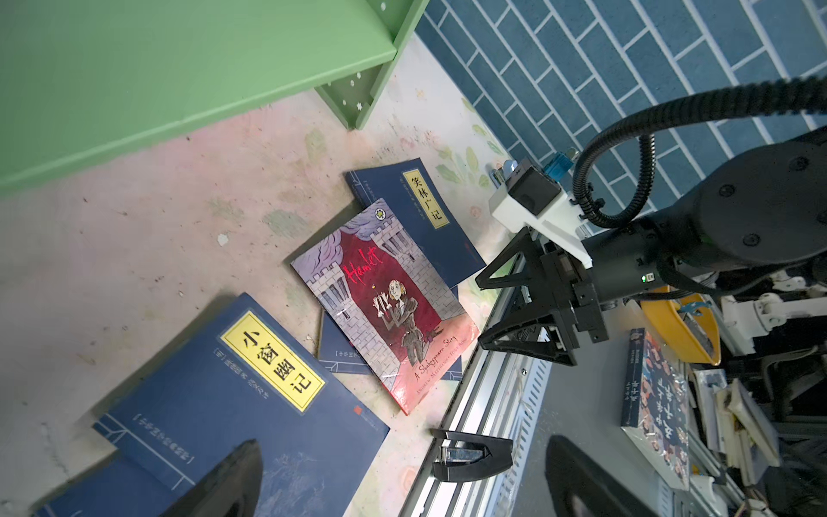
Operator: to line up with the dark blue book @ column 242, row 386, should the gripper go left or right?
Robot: Left.
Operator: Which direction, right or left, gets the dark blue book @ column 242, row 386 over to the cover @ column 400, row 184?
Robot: Right.
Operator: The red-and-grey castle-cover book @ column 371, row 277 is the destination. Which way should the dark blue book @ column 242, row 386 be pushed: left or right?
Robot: Right.
